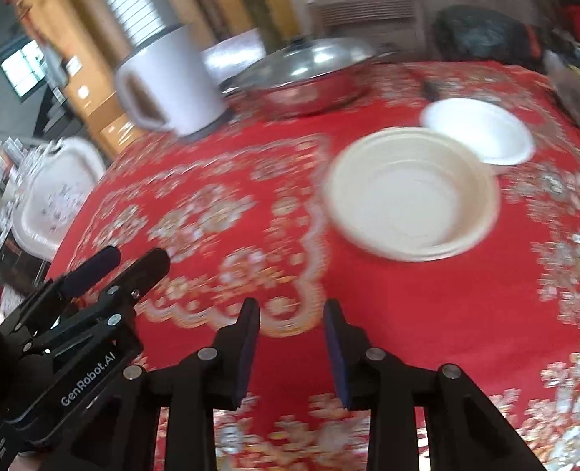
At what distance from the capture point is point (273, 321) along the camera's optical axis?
0.210 meters

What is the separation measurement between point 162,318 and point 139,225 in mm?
196

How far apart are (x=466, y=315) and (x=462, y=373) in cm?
12.6

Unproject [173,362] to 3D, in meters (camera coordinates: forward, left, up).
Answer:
(0.213, 0.115, -0.124)

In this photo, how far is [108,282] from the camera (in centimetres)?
32.1

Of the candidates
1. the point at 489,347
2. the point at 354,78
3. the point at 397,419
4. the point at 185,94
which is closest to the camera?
the point at 397,419

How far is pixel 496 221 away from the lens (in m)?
0.188

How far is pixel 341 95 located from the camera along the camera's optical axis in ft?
1.130

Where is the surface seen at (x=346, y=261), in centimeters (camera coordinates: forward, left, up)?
(22.1, -4.9, -2.3)

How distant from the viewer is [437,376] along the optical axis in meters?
0.063

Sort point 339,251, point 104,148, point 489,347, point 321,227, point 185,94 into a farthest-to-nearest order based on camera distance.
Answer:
1. point 104,148
2. point 185,94
3. point 321,227
4. point 339,251
5. point 489,347

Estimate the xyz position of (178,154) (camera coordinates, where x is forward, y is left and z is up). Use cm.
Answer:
(47.7, 22.8, 16.7)

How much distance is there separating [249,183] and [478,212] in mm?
268

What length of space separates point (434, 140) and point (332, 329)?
0.683 ft

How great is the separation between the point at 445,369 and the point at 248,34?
1.063 meters

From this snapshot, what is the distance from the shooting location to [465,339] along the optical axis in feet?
0.483

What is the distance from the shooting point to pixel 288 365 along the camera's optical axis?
7.21 inches

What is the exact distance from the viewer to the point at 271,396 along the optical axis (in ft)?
0.563

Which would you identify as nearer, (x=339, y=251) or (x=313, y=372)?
(x=313, y=372)

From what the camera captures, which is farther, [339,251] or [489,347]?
[339,251]

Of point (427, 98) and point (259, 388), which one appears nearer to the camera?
point (259, 388)

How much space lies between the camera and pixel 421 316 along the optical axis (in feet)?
0.561

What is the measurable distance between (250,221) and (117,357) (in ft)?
0.730
